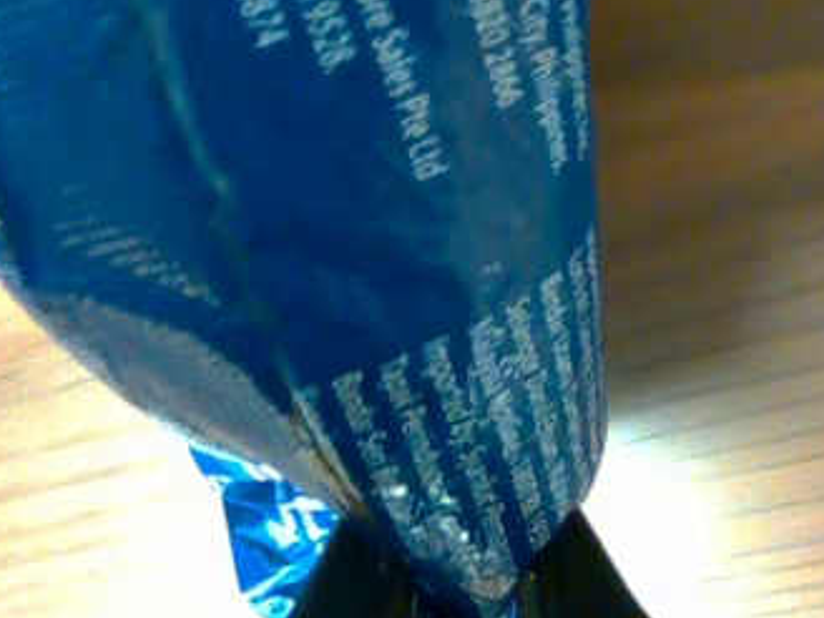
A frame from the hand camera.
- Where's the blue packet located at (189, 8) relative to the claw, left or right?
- The blue packet located at (189, 8)? left.
